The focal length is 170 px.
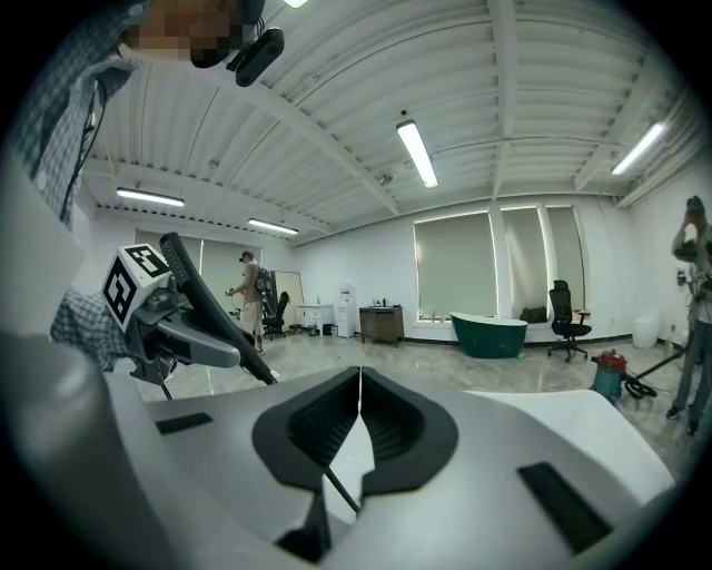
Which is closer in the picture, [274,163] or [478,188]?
[274,163]

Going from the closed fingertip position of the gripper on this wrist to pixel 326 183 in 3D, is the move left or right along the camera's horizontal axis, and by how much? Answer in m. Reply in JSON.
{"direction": "left", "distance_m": 0.545}

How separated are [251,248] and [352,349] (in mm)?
4043

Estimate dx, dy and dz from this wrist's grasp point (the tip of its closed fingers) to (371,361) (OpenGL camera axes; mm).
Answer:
(190, -1192, -2411)

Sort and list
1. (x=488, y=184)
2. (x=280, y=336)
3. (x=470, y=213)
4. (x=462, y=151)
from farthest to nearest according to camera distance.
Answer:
(x=280, y=336) → (x=470, y=213) → (x=488, y=184) → (x=462, y=151)

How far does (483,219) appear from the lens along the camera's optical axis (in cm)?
279.9

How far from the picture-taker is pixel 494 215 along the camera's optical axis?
8.602ft

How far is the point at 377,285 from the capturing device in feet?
12.728

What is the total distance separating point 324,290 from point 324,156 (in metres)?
3.393

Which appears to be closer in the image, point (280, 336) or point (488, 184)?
point (488, 184)

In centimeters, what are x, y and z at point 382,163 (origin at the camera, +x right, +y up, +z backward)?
(32.8, 173.6, -211.8)

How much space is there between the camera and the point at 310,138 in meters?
1.435

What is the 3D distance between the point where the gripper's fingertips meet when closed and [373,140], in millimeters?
2410

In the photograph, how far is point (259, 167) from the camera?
193.7 cm

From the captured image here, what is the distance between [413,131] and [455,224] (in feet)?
7.838

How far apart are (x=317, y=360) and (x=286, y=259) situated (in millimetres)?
3687

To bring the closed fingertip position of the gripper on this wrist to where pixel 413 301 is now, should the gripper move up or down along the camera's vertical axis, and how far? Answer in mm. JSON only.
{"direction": "down", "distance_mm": 335}

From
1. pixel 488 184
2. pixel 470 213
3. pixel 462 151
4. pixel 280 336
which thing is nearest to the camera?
pixel 462 151

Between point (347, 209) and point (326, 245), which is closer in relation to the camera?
point (347, 209)

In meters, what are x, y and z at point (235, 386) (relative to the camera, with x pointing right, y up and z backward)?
(-1.485, -1.244, -1.543)

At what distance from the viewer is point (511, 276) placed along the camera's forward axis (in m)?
2.482

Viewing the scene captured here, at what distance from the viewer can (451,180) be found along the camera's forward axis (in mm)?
2451

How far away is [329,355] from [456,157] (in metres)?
3.748

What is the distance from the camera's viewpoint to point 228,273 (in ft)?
12.879

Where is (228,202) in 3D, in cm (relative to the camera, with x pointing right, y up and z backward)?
(-262.4, 162.3, -266.8)

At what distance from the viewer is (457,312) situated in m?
3.071

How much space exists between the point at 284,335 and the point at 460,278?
431.1cm
